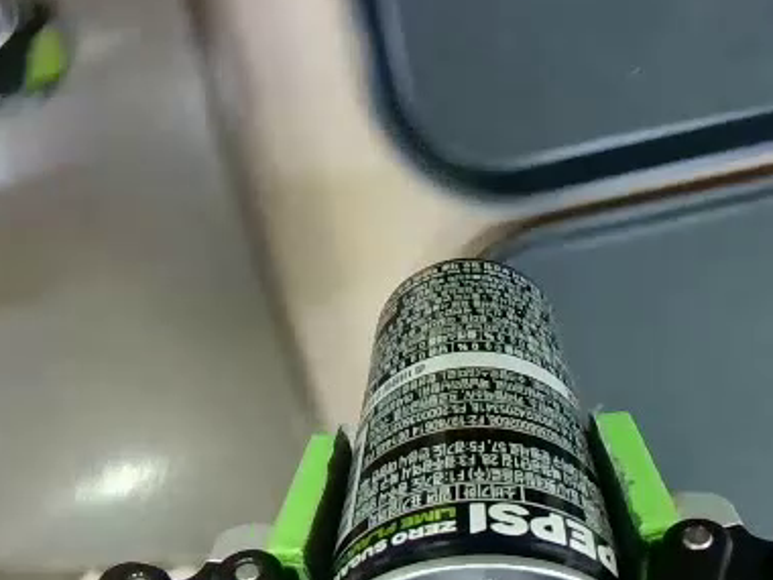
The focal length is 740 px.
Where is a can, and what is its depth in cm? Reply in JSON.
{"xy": [477, 562], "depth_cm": 9.9}
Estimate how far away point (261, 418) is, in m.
0.336
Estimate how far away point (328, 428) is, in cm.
34.1
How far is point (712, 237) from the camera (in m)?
0.316
